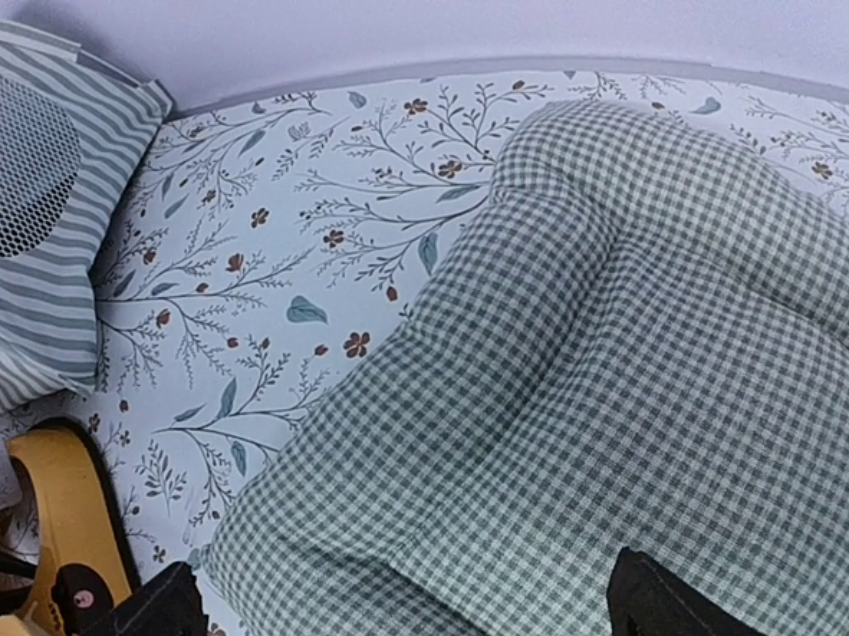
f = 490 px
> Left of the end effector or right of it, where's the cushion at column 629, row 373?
right
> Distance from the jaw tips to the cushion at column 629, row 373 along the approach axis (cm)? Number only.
8.8
